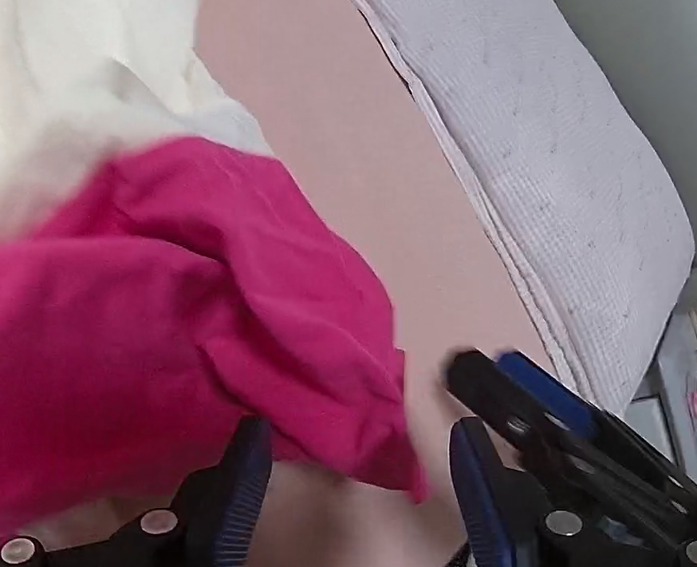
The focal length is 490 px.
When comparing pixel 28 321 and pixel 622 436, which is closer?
pixel 28 321

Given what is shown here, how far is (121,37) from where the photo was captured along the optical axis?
0.744ft

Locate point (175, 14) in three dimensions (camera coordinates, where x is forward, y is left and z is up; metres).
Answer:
(0.240, 0.101, 0.156)

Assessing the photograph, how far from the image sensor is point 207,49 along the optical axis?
0.289 meters

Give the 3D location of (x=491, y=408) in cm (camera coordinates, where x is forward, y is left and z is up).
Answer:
(18.2, -5.6, -4.9)

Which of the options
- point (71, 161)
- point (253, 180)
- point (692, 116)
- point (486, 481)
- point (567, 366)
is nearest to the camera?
point (486, 481)

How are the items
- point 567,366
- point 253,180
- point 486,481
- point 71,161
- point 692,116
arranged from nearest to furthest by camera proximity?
1. point 486,481
2. point 71,161
3. point 253,180
4. point 567,366
5. point 692,116

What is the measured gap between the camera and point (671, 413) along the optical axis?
1.862ft

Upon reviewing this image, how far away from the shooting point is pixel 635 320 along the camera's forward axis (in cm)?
40.9

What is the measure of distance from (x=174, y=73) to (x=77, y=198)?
0.416ft

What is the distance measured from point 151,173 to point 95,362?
6.2 centimetres

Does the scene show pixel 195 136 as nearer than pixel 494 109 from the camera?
Yes

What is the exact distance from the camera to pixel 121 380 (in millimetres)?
149

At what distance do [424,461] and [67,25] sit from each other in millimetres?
333

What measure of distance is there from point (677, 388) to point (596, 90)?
44.2 centimetres

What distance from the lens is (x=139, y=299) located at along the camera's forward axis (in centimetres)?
14.6

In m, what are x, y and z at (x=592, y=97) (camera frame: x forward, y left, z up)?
(0.527, -0.303, 0.235)

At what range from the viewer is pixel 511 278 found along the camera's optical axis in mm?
405

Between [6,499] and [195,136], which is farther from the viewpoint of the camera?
[195,136]

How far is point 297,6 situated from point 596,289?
0.355 metres

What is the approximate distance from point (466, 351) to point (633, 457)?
0.313 feet

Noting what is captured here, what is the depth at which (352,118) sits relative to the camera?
0.354m

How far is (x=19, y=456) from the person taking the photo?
112 millimetres
